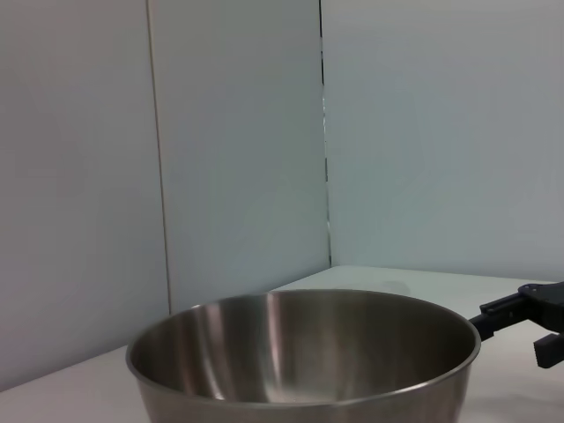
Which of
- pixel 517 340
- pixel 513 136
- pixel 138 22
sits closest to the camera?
pixel 517 340

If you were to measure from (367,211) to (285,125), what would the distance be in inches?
8.29

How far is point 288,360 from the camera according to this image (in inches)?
16.98

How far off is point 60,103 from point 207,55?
9.44 inches

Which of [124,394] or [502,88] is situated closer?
[124,394]

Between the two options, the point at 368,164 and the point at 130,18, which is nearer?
the point at 130,18

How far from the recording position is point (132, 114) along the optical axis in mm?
628

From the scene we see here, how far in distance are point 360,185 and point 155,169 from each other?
16.22 inches

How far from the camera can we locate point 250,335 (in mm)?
431

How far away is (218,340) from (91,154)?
280mm

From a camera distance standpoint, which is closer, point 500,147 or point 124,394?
point 124,394

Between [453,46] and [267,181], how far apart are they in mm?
350

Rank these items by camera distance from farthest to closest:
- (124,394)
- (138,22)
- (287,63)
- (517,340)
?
1. (287,63)
2. (138,22)
3. (517,340)
4. (124,394)

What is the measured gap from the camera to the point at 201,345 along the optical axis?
407 millimetres

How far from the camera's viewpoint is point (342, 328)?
17.06 inches

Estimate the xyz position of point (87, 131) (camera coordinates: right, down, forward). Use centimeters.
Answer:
(-20.2, -8.8, 57.9)

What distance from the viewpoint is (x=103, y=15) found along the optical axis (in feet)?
1.949

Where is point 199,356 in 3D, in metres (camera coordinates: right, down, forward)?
(-0.057, 0.106, 0.402)

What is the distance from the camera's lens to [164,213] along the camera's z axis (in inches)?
26.35

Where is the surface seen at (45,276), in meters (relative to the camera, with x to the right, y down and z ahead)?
(-0.231, 0.063, 0.543)

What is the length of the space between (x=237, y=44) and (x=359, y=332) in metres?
0.506

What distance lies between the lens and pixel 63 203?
1.832 feet

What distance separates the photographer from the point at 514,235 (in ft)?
2.607
